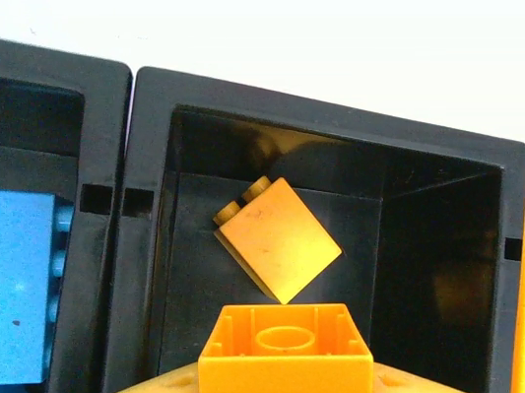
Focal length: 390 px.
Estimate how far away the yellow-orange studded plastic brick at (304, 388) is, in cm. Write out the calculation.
True size ≈ 3.1 cm
Opposite edges: (199, 388), (372, 388)
Size in the image = 372 - 199 = 173 px
Depth = focal length · true size / size in the image = 390 · 3.1 / 173 = 7.0 cm
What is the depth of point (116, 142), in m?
0.09
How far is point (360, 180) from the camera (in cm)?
15.9
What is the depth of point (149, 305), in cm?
9.5
